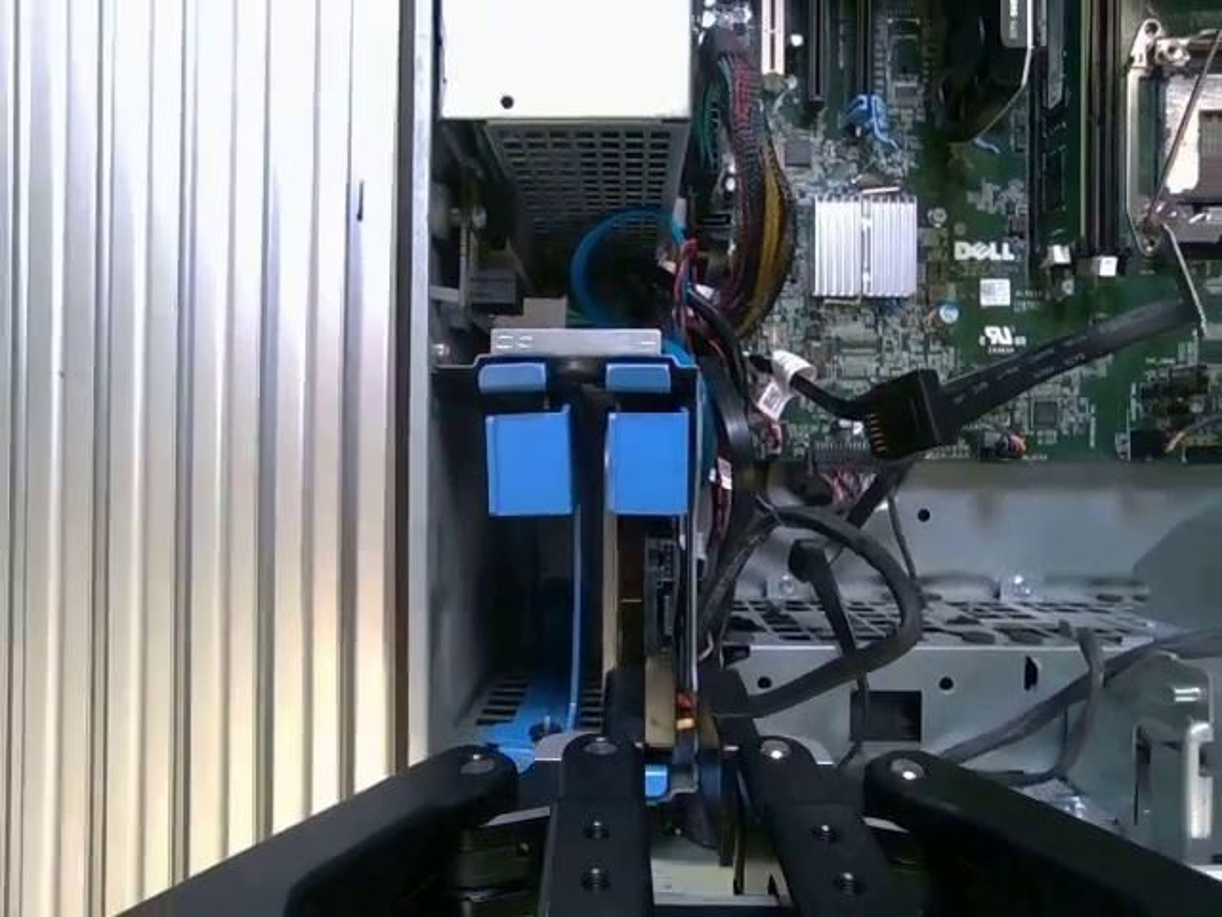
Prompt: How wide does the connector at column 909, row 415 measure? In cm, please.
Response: 1.4 cm

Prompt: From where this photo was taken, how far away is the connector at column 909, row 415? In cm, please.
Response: 13.0 cm

